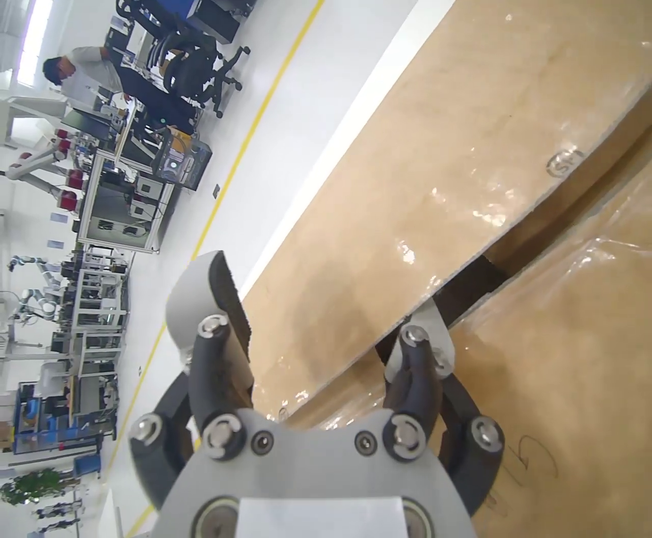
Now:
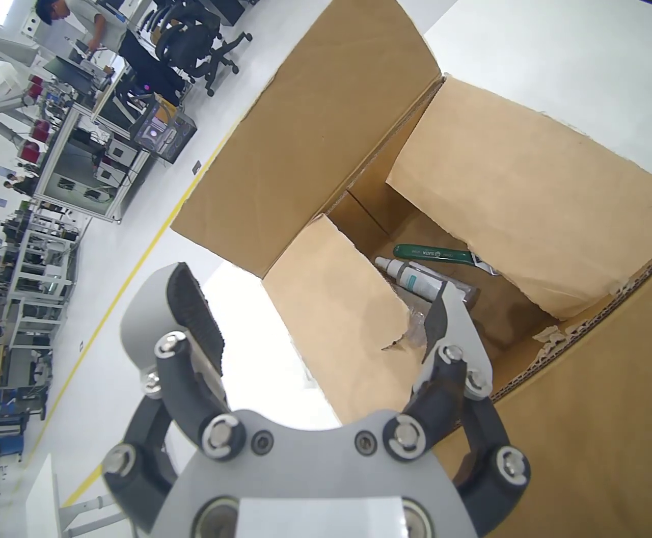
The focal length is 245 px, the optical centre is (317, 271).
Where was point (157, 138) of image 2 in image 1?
[177, 169]
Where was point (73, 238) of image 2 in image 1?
[123, 271]
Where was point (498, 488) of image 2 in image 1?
on the gripper
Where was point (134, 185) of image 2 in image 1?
[166, 216]
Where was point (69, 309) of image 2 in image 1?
[126, 336]
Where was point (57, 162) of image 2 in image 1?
[93, 207]
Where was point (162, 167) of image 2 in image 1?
[187, 195]
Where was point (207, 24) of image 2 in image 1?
[204, 47]
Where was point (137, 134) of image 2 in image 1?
[159, 169]
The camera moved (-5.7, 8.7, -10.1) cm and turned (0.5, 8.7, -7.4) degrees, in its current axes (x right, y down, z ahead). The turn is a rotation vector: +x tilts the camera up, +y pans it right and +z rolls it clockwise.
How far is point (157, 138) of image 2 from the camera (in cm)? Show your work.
Match in image 1: (177, 169)
Lens distortion: too large to triangulate
Depth ≈ 229.7 cm
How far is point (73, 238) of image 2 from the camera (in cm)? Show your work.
Match in image 1: (123, 271)
Lens distortion: too large to triangulate
Depth ≈ 407.1 cm
